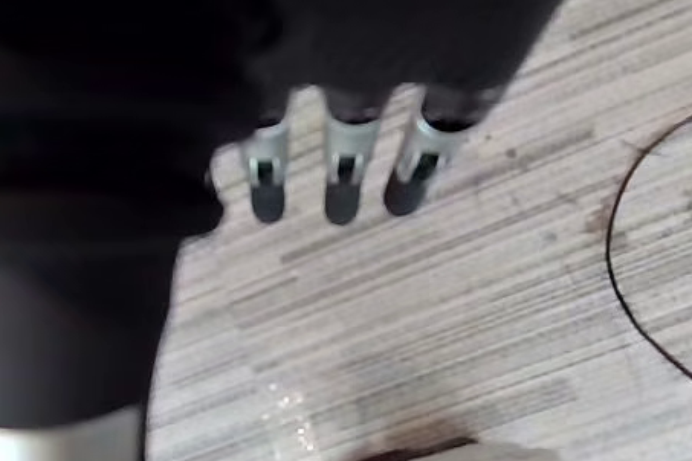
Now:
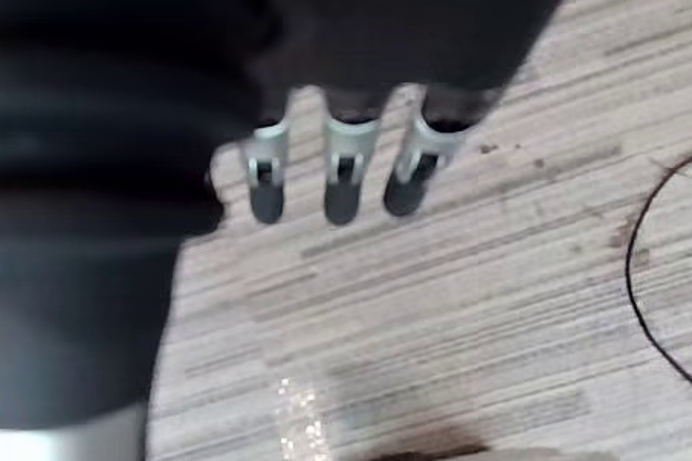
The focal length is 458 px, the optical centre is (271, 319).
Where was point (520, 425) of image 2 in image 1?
[506, 415]
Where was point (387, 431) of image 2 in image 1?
[375, 429]
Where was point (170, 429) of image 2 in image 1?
[162, 440]
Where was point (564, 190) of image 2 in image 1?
[537, 178]
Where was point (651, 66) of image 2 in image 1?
[618, 47]
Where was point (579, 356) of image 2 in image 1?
[561, 344]
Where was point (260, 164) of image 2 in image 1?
on the gripper
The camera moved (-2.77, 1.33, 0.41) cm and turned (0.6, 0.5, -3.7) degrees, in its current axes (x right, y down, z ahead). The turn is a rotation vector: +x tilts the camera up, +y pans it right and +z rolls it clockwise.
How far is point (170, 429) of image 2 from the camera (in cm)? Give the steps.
Same point in image 1: (162, 440)
Lens distortion: small
Without the rotation = (162, 440) rotated by (-0.6, -0.5, 3.7) degrees = (150, 438)
Parallax in x = 150 - 170 = -20 px
Pixels from centre = 150 - 271 = -121 px
Depth = (focal length * move right - pixels from centre * move ahead) / parallax = (458 * (-2.77) - (-121) * 0.41) / (-20) = (-1268.66 - (-49.61)) / (-20) = -1219.05 / (-20) = 61.0 cm
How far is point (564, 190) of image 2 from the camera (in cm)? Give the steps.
Same point in image 1: (537, 178)
Lens distortion: small
Without the rotation = (537, 178) rotated by (-0.6, -0.5, 3.7) degrees = (539, 201)
Parallax in x = 539 - 564 = -25 px
Pixels from centre = 539 - 271 = 268 px
Depth = (focal length * move right - pixels from centre * move ahead) / parallax = (458 * (-2.77) - 268 * 0.41) / (-25) = (-1268.66 - 109.88) / (-25) = -1378.54 / (-25) = 55.1 cm
